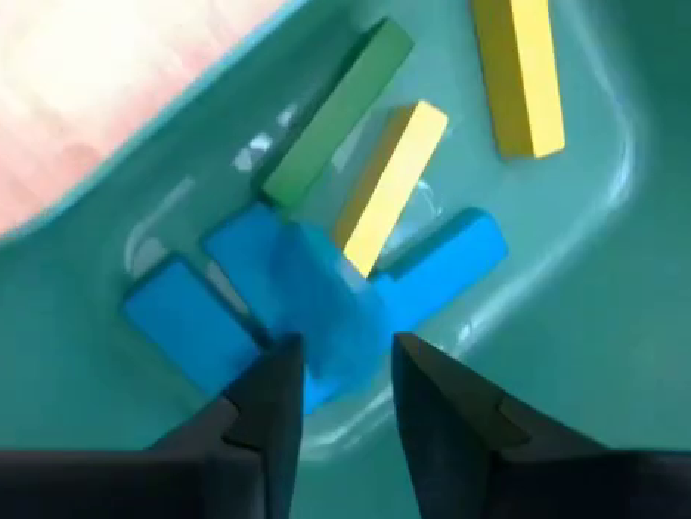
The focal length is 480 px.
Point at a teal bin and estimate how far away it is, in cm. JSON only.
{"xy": [613, 324], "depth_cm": 19.9}
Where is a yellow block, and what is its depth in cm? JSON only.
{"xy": [390, 178], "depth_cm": 18.4}
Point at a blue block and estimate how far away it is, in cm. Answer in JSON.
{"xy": [465, 252], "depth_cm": 20.7}
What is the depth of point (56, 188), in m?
0.179
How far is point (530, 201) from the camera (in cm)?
22.6
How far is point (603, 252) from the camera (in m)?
0.227
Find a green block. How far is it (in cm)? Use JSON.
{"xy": [380, 59], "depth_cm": 16.7}
